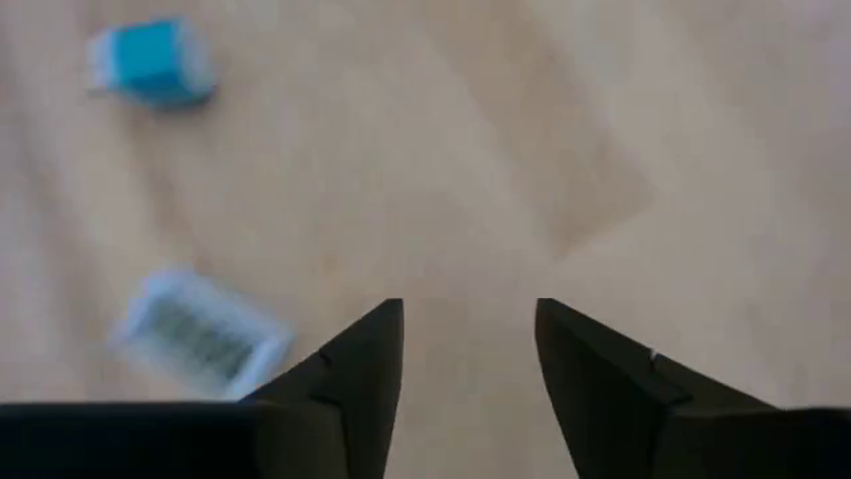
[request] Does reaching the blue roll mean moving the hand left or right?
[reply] Left
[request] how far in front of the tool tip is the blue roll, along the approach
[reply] About 0.096 m
